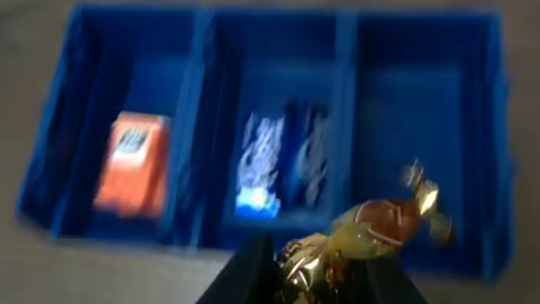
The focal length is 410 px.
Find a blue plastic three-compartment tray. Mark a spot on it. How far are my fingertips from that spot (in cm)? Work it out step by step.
Where the fingertips would meet: pixel (321, 233), depth ≈ 9.9 cm
Blue plastic three-compartment tray: pixel (195, 64), depth ≈ 27.4 cm
Ahead = object depth − fingertip depth = 27.4 − 9.9 = 17.5 cm
Right of the fingertips ≈ -8.4 cm
Down from the fingertips ≈ -5.9 cm
Total distance = √(ahead² + right² + down²) = √(17.5² + (-8.4)² + (-5.9)²) = 20.3 cm
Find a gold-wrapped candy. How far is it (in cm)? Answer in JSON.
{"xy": [329, 292], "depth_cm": 7.6}
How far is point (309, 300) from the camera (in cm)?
7.4
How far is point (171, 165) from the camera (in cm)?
25.3
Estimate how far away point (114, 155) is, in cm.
29.3
